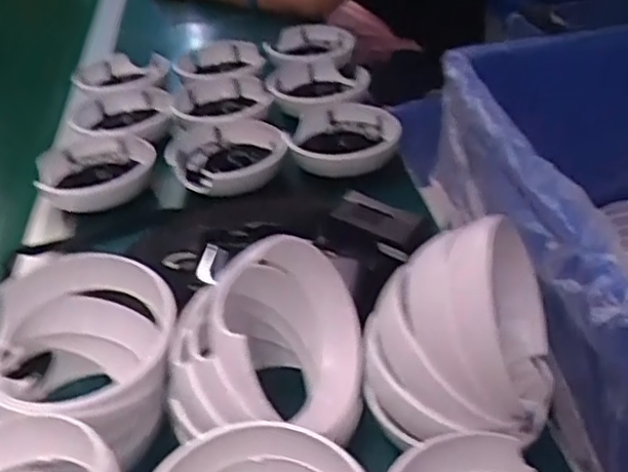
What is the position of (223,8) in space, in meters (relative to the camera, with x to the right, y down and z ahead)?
(-0.161, -0.402, 1.185)

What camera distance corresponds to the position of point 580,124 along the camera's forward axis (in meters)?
0.713

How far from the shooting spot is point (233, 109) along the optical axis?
830 mm

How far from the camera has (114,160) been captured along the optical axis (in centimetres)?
71.7

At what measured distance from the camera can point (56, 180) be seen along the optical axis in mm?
692

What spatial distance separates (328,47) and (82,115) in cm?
35.9

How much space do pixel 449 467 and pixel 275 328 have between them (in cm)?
15.1

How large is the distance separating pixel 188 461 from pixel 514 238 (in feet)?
0.731

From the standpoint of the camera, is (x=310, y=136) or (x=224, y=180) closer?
(x=224, y=180)

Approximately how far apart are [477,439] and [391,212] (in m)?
0.188

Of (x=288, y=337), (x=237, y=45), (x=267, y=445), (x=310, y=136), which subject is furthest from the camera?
(x=237, y=45)

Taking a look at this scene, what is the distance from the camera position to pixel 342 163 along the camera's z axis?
0.658m

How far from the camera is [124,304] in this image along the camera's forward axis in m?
0.458

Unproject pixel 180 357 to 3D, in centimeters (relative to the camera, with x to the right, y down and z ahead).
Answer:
(-7.6, 6.9, 38.1)

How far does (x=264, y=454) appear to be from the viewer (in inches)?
13.70

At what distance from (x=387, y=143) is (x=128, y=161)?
276 millimetres

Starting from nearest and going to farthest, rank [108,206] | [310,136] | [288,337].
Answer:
[288,337]
[108,206]
[310,136]

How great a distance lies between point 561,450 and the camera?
43.6 cm

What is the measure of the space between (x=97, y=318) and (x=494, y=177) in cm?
30.7

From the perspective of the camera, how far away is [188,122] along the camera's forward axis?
29.64 inches

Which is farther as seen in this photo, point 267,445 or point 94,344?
point 94,344

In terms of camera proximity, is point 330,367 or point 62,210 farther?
point 62,210

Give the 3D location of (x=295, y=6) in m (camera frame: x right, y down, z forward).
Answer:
(-0.045, -0.544, 1.587)
